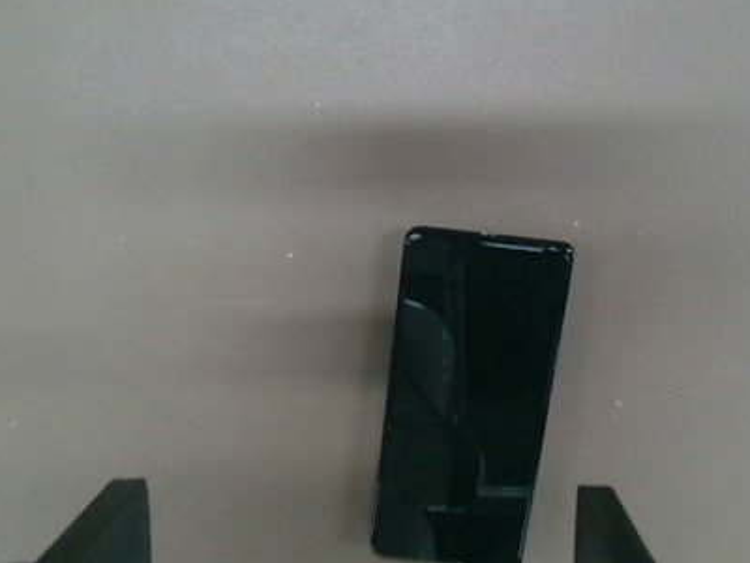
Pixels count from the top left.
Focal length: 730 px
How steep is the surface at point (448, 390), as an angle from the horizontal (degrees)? roughly 1°
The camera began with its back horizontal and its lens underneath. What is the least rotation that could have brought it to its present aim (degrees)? roughly 18°
